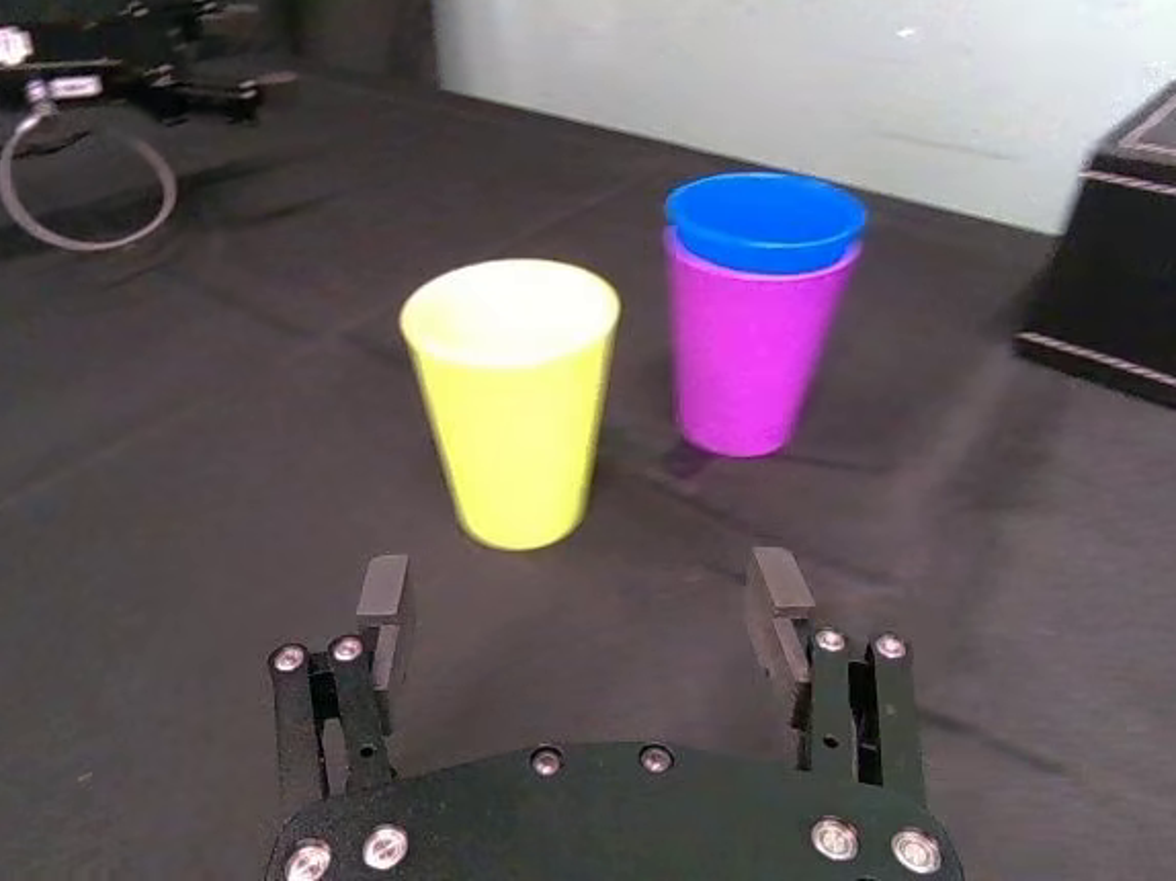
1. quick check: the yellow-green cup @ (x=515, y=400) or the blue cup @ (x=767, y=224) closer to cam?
yellow-green cup
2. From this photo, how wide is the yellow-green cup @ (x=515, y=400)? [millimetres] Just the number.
55
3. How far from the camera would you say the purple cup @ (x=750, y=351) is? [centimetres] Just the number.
26.9
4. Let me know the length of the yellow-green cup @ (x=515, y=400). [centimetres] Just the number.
9.6
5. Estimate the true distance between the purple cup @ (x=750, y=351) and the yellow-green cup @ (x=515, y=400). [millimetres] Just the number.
90
